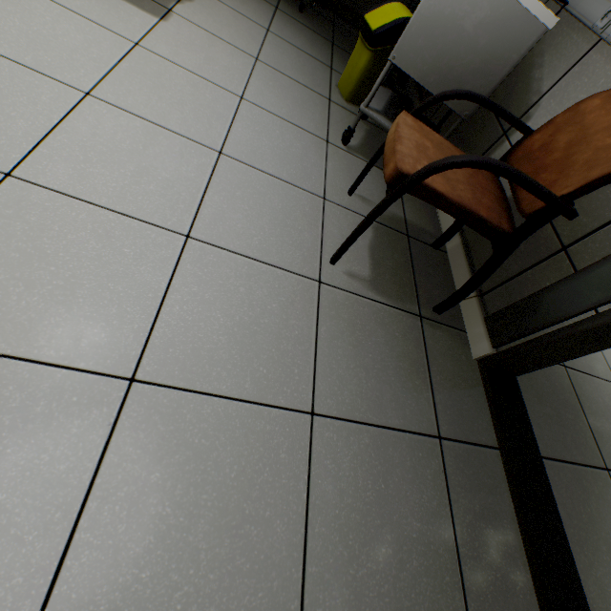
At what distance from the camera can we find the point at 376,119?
161 cm

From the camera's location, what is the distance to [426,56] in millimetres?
1368

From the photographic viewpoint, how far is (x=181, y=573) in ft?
2.08

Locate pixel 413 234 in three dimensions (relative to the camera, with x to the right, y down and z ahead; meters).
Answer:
(0.59, -0.39, 1.66)

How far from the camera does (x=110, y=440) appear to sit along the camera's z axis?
0.69m

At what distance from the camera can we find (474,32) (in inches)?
49.7

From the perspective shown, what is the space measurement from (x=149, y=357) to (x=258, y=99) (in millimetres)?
1501

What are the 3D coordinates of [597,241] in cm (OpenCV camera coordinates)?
(102, -23, 107)

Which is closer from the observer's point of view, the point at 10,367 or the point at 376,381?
the point at 10,367

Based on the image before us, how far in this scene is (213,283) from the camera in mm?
991

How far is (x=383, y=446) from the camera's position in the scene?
38.2 inches

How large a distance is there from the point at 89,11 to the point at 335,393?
1980mm

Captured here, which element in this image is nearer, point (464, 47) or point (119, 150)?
point (119, 150)

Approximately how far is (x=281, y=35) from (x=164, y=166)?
1.78 metres

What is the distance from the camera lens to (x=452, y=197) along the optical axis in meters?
1.00

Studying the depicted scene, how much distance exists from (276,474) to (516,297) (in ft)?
3.86

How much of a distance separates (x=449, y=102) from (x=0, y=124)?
1750mm

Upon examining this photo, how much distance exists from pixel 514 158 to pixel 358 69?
1.29 m

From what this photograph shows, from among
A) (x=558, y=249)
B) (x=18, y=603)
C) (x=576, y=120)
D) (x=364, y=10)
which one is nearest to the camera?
(x=18, y=603)

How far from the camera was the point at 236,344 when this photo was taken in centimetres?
92

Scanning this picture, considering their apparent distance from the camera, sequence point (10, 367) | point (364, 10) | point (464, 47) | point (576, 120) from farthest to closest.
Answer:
point (364, 10) → point (464, 47) → point (576, 120) → point (10, 367)

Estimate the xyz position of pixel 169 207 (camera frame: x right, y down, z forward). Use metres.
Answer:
(-0.47, -0.34, 1.06)

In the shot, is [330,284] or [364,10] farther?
[364,10]
